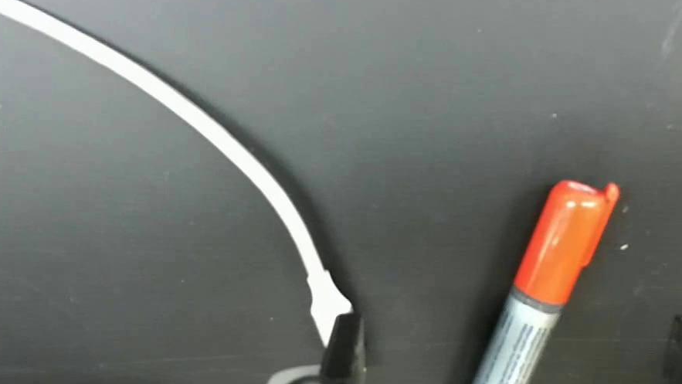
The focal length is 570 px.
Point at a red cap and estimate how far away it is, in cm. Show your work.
Location: (580, 205)
Endpoints: (537, 300), (588, 186)
Size in pixels = sqrt((588 - 537)**2 + (300 - 186)**2) = 125 px
True size ~ 3.9 cm
Distance from the camera = focal length * true size / size in pixels = 570 * 3.9 / 125 = 17.8 cm
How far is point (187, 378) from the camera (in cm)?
20.9
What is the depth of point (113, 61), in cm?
16.0
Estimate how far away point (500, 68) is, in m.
0.167
